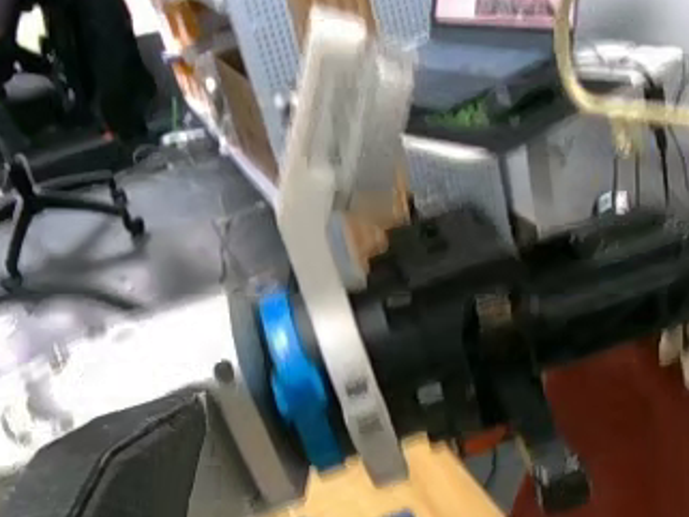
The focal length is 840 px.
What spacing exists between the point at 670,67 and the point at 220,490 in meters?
1.070

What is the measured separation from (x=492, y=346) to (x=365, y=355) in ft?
0.107

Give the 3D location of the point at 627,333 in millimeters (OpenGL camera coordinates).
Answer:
(74, -20, -214)

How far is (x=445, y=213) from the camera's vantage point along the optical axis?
229 millimetres

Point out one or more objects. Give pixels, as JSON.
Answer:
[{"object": "red sock", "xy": [632, 455]}]

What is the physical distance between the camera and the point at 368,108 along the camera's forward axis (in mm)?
197

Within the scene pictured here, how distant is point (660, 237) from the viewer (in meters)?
0.220

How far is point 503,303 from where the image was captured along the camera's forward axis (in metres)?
0.206

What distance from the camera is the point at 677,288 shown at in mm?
212

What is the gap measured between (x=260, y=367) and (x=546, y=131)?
872mm

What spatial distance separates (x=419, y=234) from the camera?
0.223m

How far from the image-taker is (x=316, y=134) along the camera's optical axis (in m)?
0.199

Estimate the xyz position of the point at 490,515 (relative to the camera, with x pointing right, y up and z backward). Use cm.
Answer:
(7.8, -13.9, -43.8)

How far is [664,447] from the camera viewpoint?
261 millimetres

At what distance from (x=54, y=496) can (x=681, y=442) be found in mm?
232
